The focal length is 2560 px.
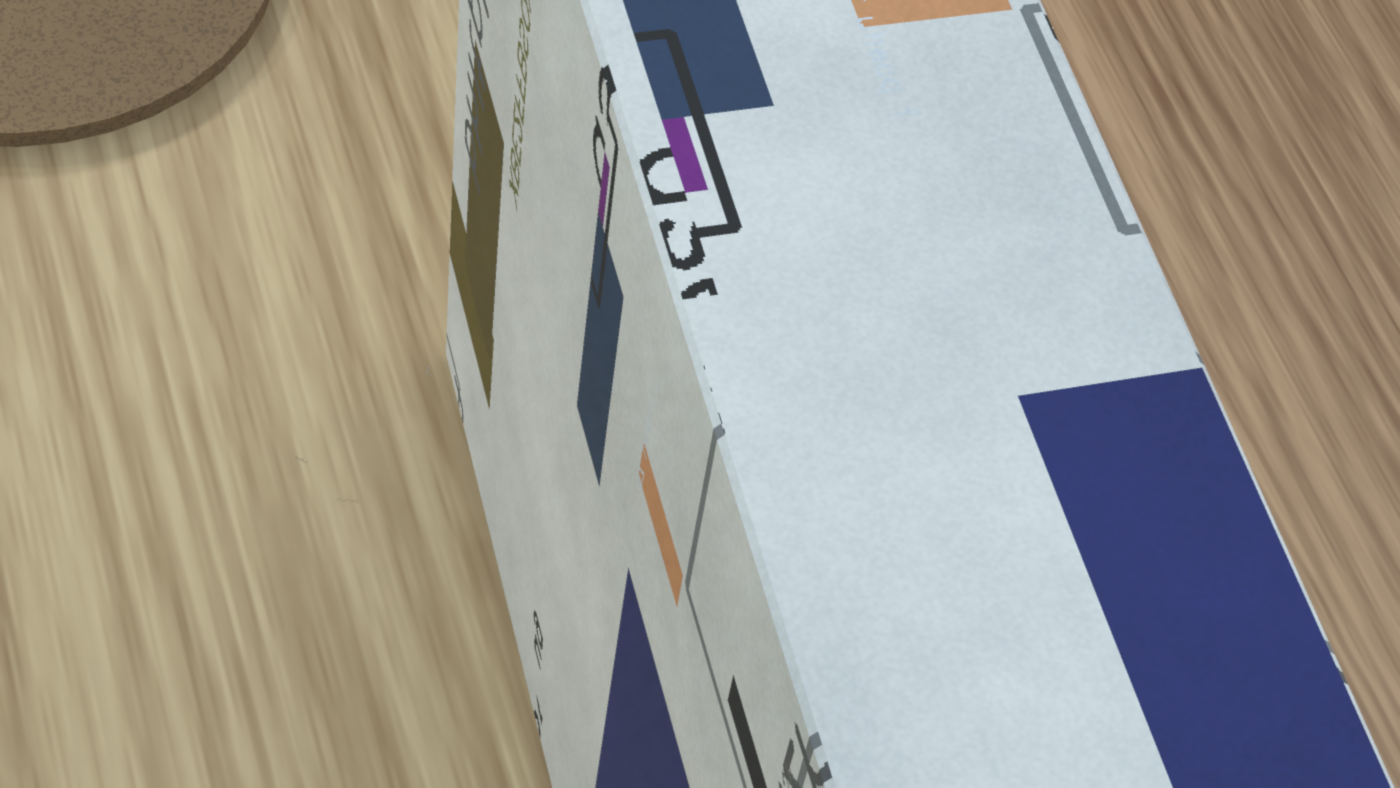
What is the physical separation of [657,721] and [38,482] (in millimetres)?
167

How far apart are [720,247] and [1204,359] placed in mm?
1157

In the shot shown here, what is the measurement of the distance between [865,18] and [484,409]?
0.479ft

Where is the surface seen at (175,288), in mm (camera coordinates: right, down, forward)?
(-99, -20, 482)

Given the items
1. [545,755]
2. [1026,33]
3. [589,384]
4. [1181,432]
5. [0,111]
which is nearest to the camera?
[1181,432]

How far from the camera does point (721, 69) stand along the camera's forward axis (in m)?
0.308

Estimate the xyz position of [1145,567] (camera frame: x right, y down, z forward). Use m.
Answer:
(0.047, 0.018, 0.272)

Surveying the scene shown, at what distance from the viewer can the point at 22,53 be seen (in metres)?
0.507

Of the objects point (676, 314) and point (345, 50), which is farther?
point (345, 50)

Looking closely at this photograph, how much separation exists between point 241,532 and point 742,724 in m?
0.188

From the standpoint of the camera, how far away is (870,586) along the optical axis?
267mm

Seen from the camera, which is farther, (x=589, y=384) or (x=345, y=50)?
(x=345, y=50)

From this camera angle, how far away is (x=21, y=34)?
510 mm

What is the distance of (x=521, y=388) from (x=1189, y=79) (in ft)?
3.940

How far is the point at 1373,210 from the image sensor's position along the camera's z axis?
1.494 m

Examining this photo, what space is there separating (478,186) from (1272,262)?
3.647ft

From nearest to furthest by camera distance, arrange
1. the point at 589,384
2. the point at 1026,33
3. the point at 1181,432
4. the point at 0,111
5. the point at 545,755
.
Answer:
the point at 1181,432 < the point at 1026,33 < the point at 589,384 < the point at 545,755 < the point at 0,111

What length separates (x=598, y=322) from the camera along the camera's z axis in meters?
0.332

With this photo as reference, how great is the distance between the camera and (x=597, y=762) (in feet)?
1.250

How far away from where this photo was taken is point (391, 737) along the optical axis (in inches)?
16.98

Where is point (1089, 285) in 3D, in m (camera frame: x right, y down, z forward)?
(0.045, -0.012, 0.294)

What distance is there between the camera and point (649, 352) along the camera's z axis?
304mm
